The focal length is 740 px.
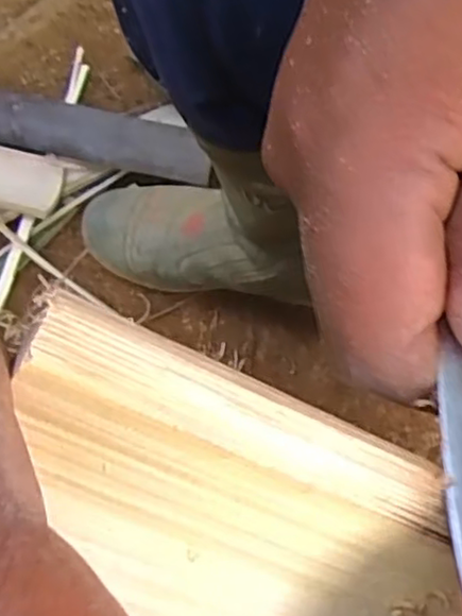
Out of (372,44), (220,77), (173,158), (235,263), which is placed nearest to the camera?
(372,44)

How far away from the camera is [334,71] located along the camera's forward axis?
125 mm

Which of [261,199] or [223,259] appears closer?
[261,199]

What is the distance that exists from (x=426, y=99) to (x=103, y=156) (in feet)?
2.19

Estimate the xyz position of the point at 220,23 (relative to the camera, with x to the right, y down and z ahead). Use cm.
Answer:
(-0.5, -12.6, 32.3)

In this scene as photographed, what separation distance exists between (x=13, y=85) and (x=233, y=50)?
0.58 meters

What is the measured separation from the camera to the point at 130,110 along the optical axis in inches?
31.95

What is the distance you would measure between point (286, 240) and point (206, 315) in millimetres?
185

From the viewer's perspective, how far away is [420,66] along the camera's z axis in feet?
0.39

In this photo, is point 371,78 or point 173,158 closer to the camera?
point 371,78

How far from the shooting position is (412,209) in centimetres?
12.2

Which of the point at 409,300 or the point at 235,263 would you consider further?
the point at 235,263

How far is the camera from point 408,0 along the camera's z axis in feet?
0.39

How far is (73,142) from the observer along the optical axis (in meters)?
0.76

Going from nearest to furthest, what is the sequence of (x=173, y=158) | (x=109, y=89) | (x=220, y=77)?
(x=220, y=77)
(x=173, y=158)
(x=109, y=89)

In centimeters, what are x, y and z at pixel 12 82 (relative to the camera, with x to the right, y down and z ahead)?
(-25.3, -26.1, 84.0)

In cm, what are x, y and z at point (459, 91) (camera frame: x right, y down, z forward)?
(3.7, -3.5, 11.9)

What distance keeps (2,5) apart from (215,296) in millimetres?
495

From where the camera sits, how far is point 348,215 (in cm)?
12.3

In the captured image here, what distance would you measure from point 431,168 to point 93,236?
60.0cm

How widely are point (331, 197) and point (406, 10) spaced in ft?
0.10

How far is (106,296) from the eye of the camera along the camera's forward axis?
74.0 cm

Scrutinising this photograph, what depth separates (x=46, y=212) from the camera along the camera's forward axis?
2.431 ft
